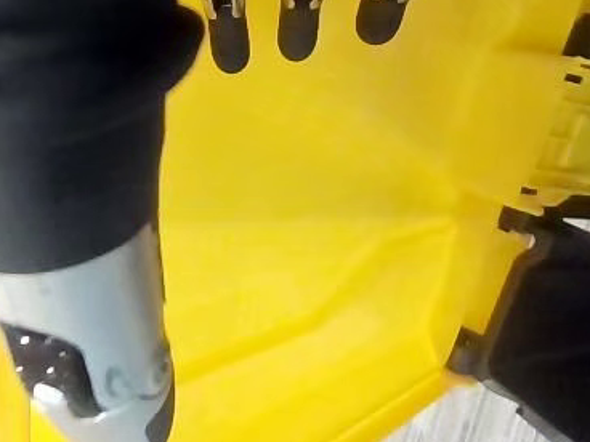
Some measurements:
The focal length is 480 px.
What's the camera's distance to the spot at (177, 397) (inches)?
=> Measured from the camera, the spot at (177, 397) is 7.8 inches away.
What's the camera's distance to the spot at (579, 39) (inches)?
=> Measured from the camera, the spot at (579, 39) is 6.5 inches away.
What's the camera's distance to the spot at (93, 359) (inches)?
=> Measured from the camera, the spot at (93, 359) is 2.7 inches away.
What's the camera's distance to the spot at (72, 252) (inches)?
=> Measured from the camera, the spot at (72, 252) is 2.3 inches away.
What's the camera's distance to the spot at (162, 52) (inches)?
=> Measured from the camera, the spot at (162, 52) is 2.0 inches away.
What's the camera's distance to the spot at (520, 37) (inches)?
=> Measured from the camera, the spot at (520, 37) is 6.7 inches away.
